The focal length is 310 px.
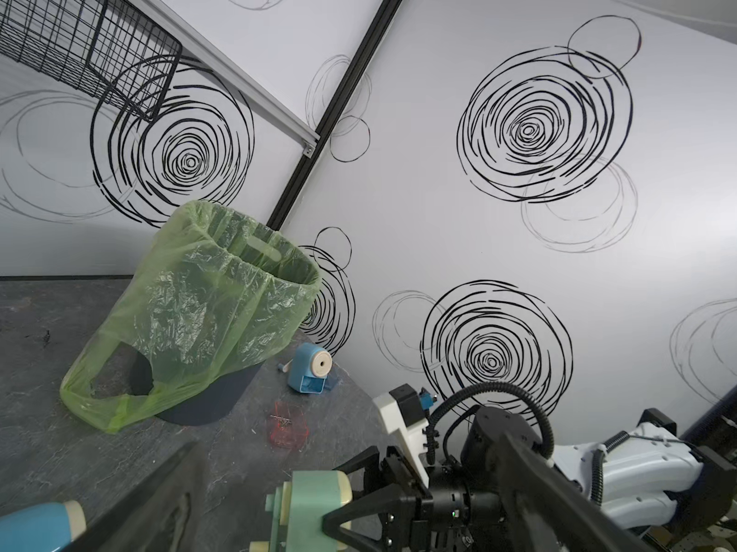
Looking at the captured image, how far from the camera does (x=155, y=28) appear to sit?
43.6cm

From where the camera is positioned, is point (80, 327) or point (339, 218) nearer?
point (80, 327)

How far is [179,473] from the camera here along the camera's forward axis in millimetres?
77

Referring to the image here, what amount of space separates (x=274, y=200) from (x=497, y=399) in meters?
0.744

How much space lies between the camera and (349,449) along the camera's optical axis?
0.566 m

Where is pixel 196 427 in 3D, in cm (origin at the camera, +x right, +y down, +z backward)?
(-24.1, 19.9, -41.5)

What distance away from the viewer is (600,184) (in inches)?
26.04

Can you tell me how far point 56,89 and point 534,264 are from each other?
0.860 metres

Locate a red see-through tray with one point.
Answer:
(288,426)

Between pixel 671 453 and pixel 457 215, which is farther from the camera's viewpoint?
pixel 457 215

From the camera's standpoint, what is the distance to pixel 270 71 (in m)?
0.627

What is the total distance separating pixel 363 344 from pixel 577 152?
2.070 ft

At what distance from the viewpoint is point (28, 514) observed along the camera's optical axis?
197 millimetres

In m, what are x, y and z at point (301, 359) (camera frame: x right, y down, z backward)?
(-0.133, 0.153, -0.595)

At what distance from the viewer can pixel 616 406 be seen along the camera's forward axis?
2.143 ft

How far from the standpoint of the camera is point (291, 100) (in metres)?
0.715

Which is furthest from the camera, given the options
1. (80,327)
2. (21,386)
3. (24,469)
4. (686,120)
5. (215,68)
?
(686,120)

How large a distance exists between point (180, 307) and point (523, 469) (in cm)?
31.8
